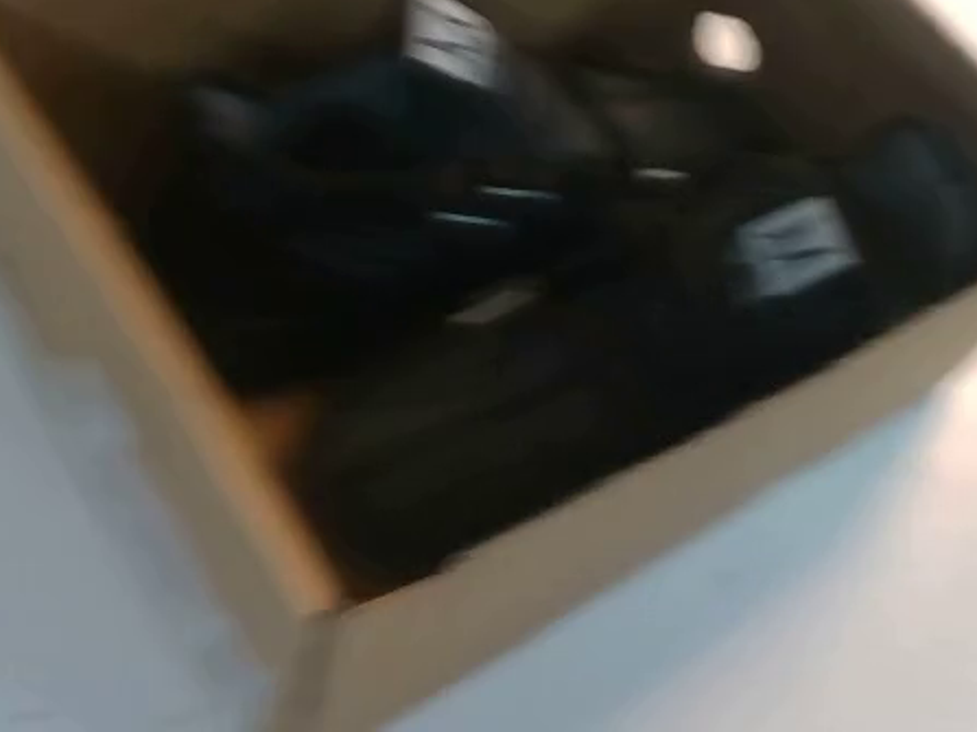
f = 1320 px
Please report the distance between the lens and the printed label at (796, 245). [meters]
approx. 0.425 m
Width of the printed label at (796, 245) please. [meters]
approx. 0.034 m
